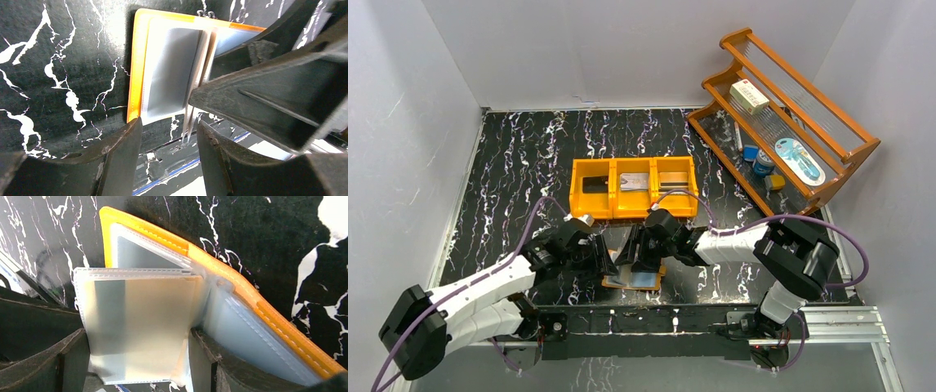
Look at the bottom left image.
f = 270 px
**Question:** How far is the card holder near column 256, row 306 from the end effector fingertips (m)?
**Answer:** 0.07 meters

